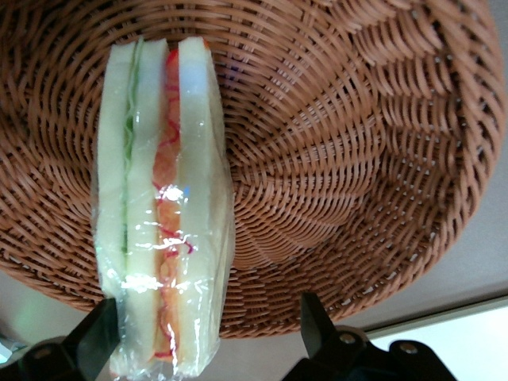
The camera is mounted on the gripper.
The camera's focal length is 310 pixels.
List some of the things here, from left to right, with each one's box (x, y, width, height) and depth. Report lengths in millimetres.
- brown wicker basket: [0, 0, 505, 337], 177 mm
- plastic wrapped sandwich: [94, 37, 140, 343], 122 mm

